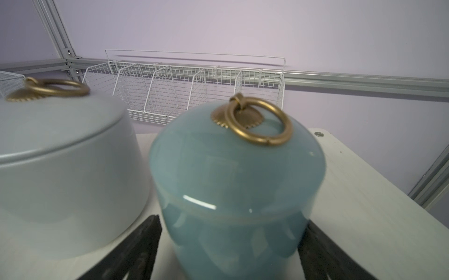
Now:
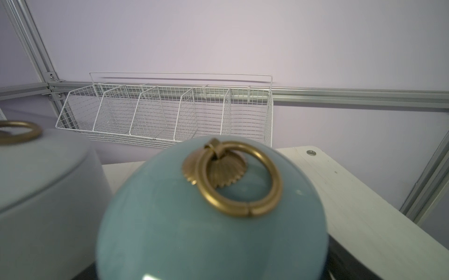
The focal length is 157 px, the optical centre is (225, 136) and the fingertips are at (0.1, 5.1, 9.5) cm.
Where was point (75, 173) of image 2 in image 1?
[117, 126]
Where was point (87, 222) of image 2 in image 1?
[125, 170]
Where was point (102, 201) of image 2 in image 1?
[132, 159]
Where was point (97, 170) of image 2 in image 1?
[130, 129]
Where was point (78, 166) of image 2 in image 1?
[119, 121]
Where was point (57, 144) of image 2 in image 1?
[101, 101]
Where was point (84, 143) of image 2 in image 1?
[121, 105]
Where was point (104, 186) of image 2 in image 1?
[135, 145]
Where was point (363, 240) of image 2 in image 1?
[358, 206]
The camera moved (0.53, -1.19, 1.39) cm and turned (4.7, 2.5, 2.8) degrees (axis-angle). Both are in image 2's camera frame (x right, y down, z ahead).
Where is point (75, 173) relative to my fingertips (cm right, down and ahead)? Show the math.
Same point in image 1: (117, 126)
Lens distortion: small
With the camera's turn undone = (117, 126) rotated by (-4.7, -2.5, -2.8) degrees = (107, 144)
Parallax in x = 107 - 75 = 32 px
Pixels from centre = 107 - 225 = -118 px
Depth = (focal length · move right - pixels from centre · move ahead) / parallax = (157 · 0.53 - (-118) · 1.39) / 32 = (83.21 - (-164.02)) / 32 = 247.23 / 32 = 7.7 cm
Right of the camera = (x - centre x) · depth / focal length = (75 - 225) · 7.7 / 157 = -7.4 cm
Down from the camera = (y - centre y) · depth / focal length = (173 - 136) · 7.7 / 157 = 1.8 cm
From the fingertips = (right, down, depth) - fingertips = (-7.4, 1.8, 7.7) - (0.1, 5.1, 9.5) = (-7.5, -3.3, -1.8) cm
Would the fingertips close on that exact spot? no
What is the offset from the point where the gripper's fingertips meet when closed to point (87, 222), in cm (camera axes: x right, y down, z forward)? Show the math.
Same point in image 1: (125, 170)
Lens distortion: small
With the camera's turn undone = (125, 170) rotated by (-4.7, -2.5, -2.8) degrees = (115, 190)
Parallax in y = 190 - 222 = -32 px
Pixels from centre = 190 - 136 = 54 px
Depth = (focal length · move down - pixels from centre · move ahead) / parallax = (157 · (-1.19) - 54 · 1.39) / (-32) = (-186.83 - 75.06) / (-32) = -261.89 / (-32) = 8.2 cm
Right of the camera ≈ -7.2 cm
Down from the camera ≈ 4.2 cm
From the fingertips = (right, down, depth) - fingertips = (-7.2, 4.2, 8.2) - (0.1, 5.1, 9.5) = (-7.3, -0.9, -1.3) cm
Would the fingertips close on that exact spot? no
